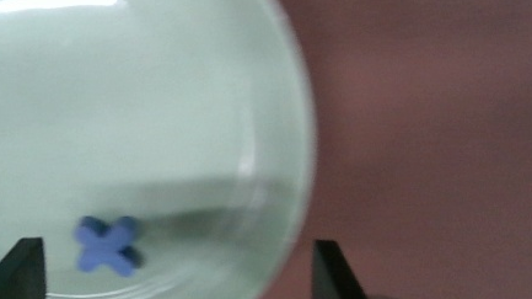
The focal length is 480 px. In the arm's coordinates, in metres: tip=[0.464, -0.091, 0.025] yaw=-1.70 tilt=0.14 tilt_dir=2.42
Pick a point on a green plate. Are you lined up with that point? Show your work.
Green plate: pixel (49, 47)
Going straight down, the gripper lands at: (187, 228)
Gap right in the picture ≈ -0.051 m
Gap up in the picture ≈ 0.074 m
Picture right, in the arm's axes = (cos(yaw), sin(yaw)) = (cos(-1.70), sin(-1.70)) = (-0.129, -0.992)
Picture up, in the arm's axes = (-sin(yaw), cos(yaw)) = (0.992, -0.129)
Move = gap right × picture right + gap up × picture up = -0.051 × (-0.129, -0.992) + 0.074 × (0.992, -0.129) = (0.080, 0.041) m
New position = tip + move = (0.464, -0.091) + (0.080, 0.041) = (0.544, -0.050) m
Length of the move = √(0.080² + 0.041²) = 0.090 m
Lined up (within 0.02 m)? 0.090 ≥ 0.02, so no
